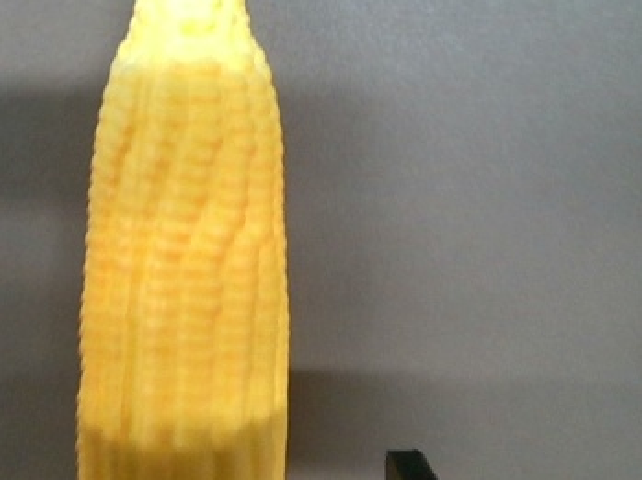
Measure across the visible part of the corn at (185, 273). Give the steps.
True span ≈ 4.3 cm
Endpoints: (85, 271), (286, 276)
Span in the image = sqrt((286 - 85)^2 + (276 - 271)^2) = 201 px
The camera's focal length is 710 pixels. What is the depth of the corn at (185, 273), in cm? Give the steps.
Distance from the camera = focal length * true span / span in the image = 710 * 4.3 / 201 = 15.2 cm
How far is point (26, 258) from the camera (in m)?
0.18
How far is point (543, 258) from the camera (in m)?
0.18
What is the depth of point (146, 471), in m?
0.15
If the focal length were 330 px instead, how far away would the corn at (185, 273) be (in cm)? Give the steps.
Distance from the camera = focal length * true span / span in the image = 330 * 4.3 / 201 = 7.1 cm
